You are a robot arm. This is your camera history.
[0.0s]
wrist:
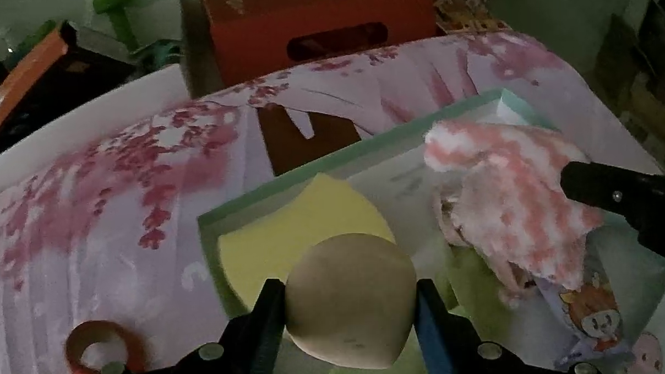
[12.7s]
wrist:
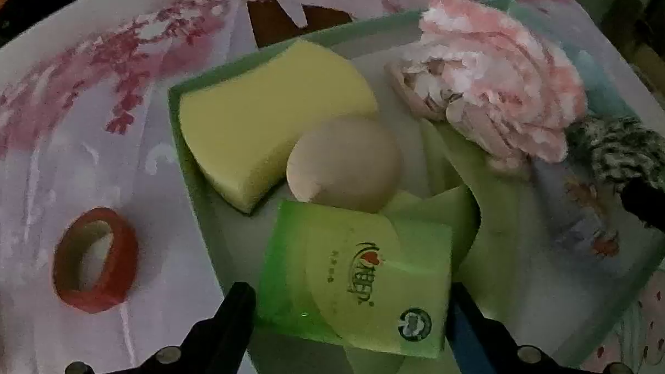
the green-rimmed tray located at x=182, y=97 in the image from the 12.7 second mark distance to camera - 16.6 centimetres
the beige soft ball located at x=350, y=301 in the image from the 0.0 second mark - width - 4.5 centimetres
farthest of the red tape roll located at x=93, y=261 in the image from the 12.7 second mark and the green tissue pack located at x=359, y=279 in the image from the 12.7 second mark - The red tape roll
